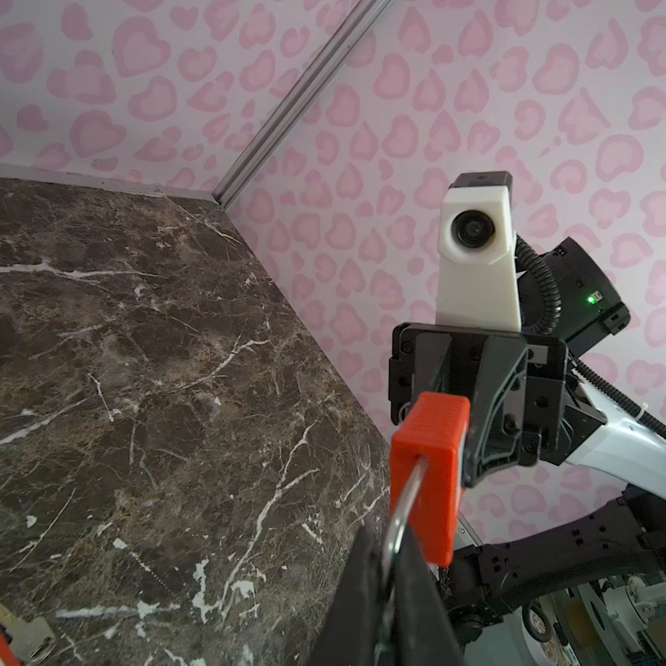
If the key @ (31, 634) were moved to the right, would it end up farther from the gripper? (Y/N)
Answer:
N.
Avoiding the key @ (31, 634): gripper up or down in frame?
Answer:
Up.
